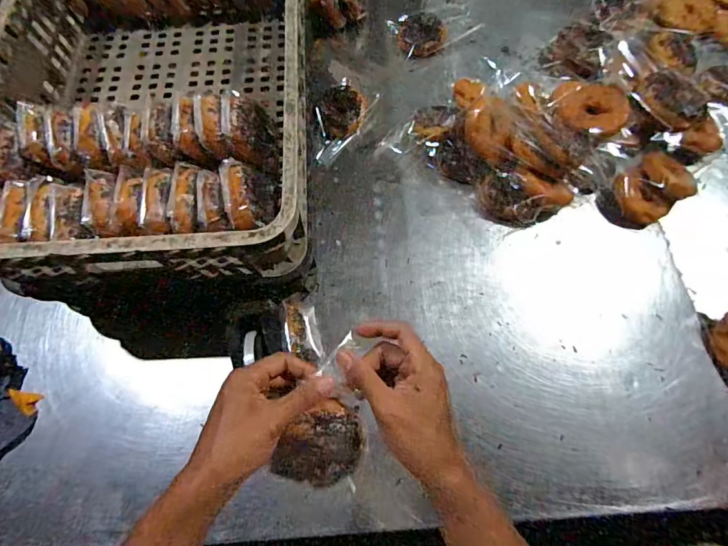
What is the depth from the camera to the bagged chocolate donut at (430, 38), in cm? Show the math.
Opposite edges: (394, 50), (483, 23)
Actual size across the view ≈ 19.6 cm
Size in the image = √((483 - 394)² + (50 - 23)²) = 93 px
Focal length ≈ 420 px
Depth = focal length · actual size / size in the image = 420 · 19.6 / 93 = 88.5 cm
